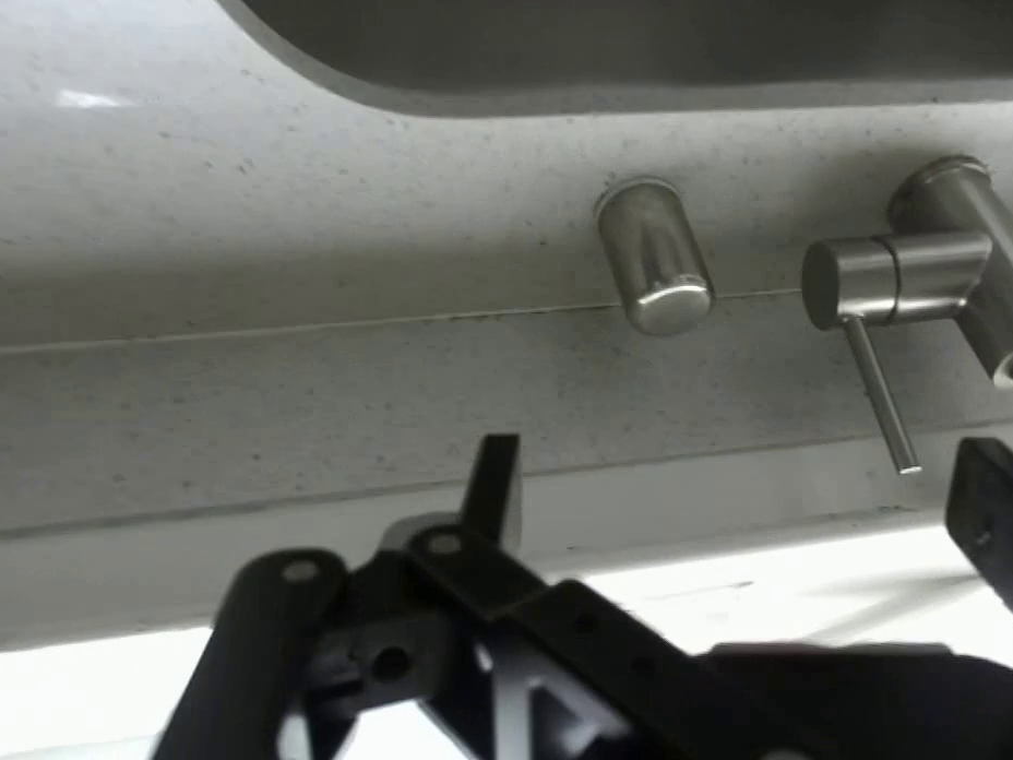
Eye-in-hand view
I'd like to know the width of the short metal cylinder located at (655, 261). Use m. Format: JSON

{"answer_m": 0.041}

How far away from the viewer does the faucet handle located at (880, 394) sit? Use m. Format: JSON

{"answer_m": 0.356}

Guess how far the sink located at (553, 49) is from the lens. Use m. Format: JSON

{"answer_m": 0.378}

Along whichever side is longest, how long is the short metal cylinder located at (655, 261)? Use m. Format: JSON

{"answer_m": 0.078}

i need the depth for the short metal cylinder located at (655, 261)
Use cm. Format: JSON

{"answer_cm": 36.3}

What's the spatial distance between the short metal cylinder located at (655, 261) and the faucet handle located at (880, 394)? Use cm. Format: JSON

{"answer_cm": 11.6}

